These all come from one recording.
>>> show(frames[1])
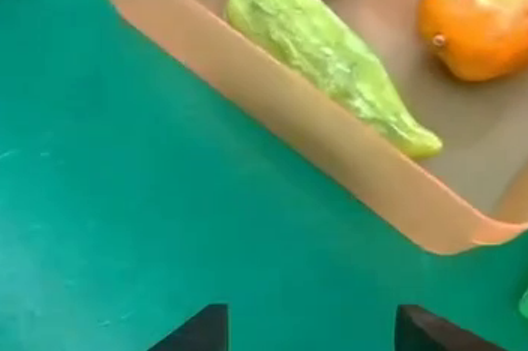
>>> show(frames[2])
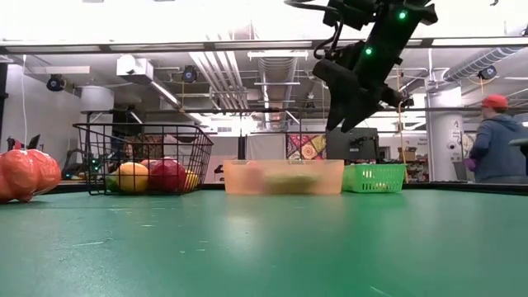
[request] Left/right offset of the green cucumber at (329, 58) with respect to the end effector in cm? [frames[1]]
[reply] right: 1 cm
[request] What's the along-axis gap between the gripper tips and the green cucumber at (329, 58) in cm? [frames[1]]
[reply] 13 cm
